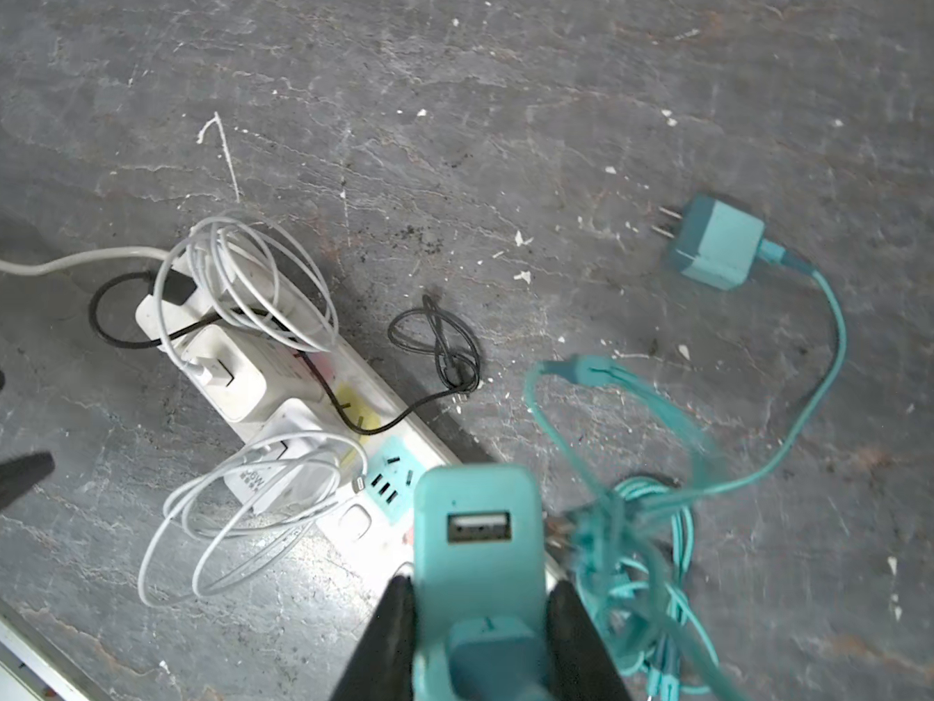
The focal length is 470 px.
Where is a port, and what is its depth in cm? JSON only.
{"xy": [470, 525], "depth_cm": 9.1}
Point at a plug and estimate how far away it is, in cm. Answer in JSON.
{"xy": [716, 247], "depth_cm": 27.7}
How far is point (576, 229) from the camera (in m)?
0.312
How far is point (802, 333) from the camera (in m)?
0.292
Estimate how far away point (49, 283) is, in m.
0.338
